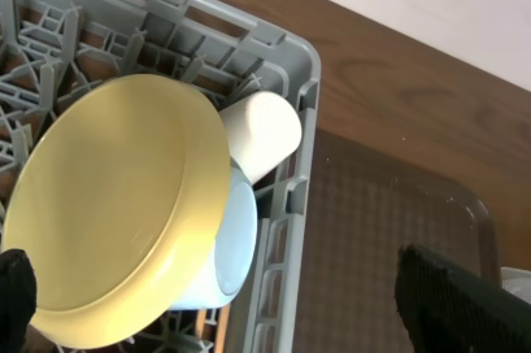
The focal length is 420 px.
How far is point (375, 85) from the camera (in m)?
0.554
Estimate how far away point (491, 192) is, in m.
0.557
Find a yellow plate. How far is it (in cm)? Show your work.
Location: (113, 217)
Opposite edges: (36, 326), (197, 91)
Size in pixels = √((197 − 36)² + (326 − 91)²) = 285 px
Actual size ≈ 16.5 cm
Depth = focal length × actual size ÷ size in pixels = 420 × 16.5 ÷ 285 = 24.3 cm
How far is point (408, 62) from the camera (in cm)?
59.3
